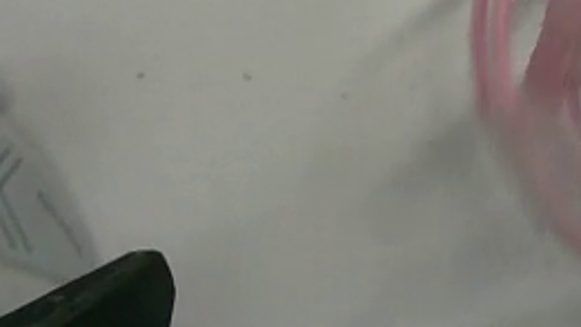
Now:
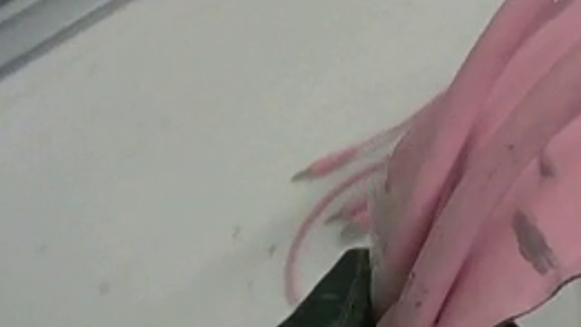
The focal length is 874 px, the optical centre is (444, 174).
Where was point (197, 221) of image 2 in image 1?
out of view
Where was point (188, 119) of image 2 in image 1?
out of view
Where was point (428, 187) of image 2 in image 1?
moved
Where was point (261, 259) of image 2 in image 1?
out of view
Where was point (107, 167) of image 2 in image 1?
out of view
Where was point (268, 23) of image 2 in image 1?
out of view
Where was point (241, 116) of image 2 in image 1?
out of view
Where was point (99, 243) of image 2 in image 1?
out of view
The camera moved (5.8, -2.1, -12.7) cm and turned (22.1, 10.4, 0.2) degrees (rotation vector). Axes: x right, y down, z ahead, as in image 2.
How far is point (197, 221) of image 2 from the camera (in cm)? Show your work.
Same point in image 1: out of view, so can't triangulate
Estimated depth ~ 57.3 cm
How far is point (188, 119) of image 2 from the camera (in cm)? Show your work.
Same point in image 1: out of view, so can't triangulate
Estimated depth ~ 59.7 cm
